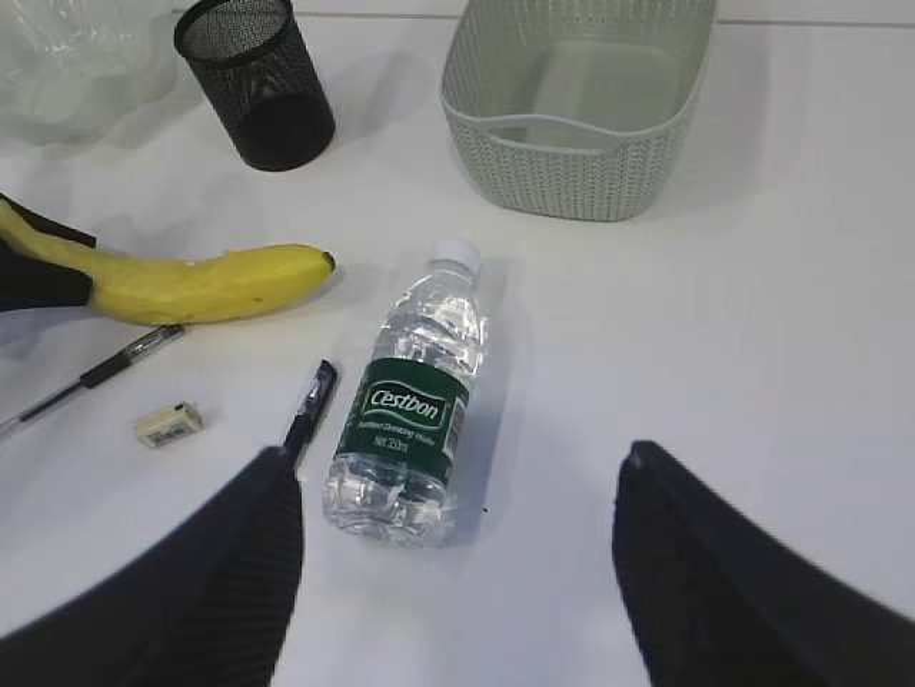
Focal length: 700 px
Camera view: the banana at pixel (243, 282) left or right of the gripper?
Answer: Relative to the end effector, the banana at pixel (243, 282) falls on the left.
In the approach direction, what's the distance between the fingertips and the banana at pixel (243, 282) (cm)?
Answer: Projected onto the approach axis, the distance from the fingertips to the banana at pixel (243, 282) comes to 31.7 cm.
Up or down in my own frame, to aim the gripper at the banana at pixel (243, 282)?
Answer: To aim directly at the banana at pixel (243, 282), the end effector must shift, in its own frame, down.
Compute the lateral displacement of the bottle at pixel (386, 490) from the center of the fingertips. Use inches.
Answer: The left/right displacement of the bottle at pixel (386, 490) relative to the tool tip is 1.1 in to the left.
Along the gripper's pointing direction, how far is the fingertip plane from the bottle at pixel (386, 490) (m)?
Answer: Looking down the gripper's axis, the fingertips are behind the bottle at pixel (386, 490) by 0.172 m.
